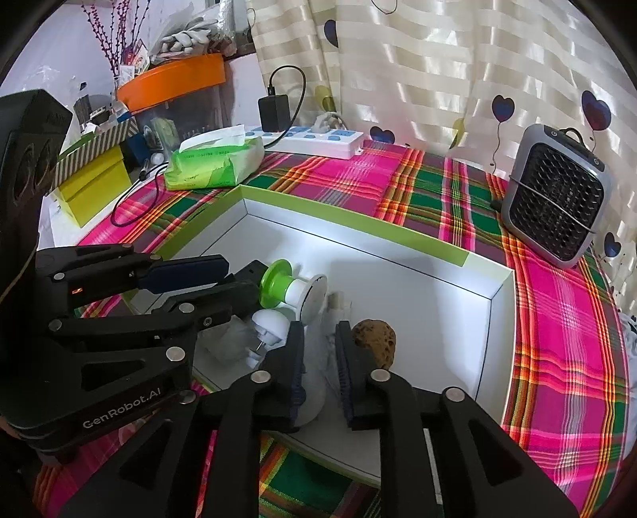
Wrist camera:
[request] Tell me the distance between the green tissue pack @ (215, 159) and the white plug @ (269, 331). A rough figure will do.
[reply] 25 cm
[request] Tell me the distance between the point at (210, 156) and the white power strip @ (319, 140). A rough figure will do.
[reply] 16 cm
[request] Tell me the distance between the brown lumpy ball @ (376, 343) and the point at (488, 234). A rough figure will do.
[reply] 19 cm
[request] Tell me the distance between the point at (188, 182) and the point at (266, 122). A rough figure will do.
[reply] 18 cm
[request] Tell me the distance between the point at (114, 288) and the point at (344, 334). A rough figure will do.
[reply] 12 cm
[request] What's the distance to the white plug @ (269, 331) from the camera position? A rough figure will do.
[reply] 13 cm
